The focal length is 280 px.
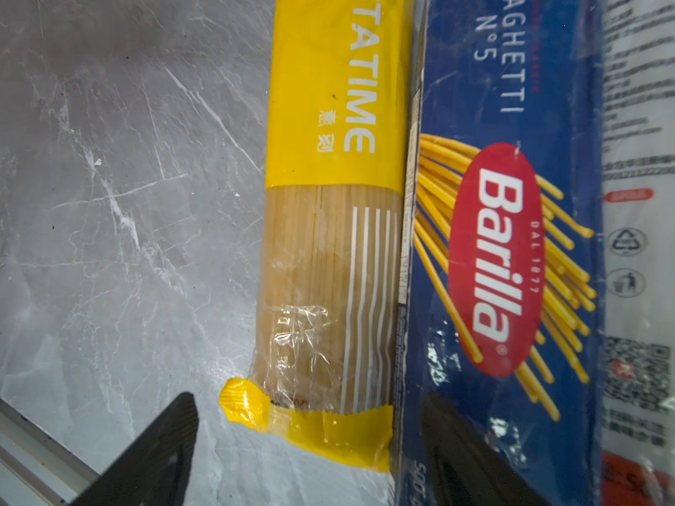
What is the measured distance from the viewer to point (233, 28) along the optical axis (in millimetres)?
203

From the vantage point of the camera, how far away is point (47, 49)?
0.805 ft

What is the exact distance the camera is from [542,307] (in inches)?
4.34

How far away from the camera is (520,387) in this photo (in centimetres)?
10.7

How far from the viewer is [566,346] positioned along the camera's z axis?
0.360ft

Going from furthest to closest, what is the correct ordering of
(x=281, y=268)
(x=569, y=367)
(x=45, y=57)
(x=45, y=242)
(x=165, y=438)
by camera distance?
(x=45, y=57)
(x=45, y=242)
(x=281, y=268)
(x=569, y=367)
(x=165, y=438)

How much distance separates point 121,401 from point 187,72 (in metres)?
0.232

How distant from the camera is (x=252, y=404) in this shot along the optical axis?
138 millimetres

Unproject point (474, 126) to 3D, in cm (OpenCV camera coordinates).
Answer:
(5.7, -5.0, 12.3)

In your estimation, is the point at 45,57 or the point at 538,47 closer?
the point at 538,47

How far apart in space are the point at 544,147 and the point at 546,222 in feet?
0.092

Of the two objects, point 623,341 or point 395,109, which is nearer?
point 623,341

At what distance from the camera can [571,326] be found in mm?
111

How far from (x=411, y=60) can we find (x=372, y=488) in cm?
21.7

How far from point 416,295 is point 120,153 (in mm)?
244

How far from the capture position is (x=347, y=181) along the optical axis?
14.2 cm

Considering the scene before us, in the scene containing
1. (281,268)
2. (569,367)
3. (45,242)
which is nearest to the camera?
(569,367)

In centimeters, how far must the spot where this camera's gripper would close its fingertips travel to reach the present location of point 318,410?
3.9

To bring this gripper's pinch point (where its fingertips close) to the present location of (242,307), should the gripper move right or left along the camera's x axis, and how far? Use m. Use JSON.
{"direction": "left", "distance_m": 0.052}

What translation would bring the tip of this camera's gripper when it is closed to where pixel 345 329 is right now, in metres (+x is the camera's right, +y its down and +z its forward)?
(0.013, -0.015, 0.037)

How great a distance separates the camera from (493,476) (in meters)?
0.067

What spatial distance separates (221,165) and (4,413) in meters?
0.264

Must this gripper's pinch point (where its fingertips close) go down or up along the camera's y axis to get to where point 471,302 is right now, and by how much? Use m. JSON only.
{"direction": "up", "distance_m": 0.030}

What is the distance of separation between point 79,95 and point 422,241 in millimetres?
312

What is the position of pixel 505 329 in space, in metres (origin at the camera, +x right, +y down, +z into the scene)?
(0.060, 0.026, 0.109)

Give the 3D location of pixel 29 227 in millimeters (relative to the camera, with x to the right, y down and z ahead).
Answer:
(-271, -21, 226)

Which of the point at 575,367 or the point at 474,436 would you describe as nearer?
the point at 474,436
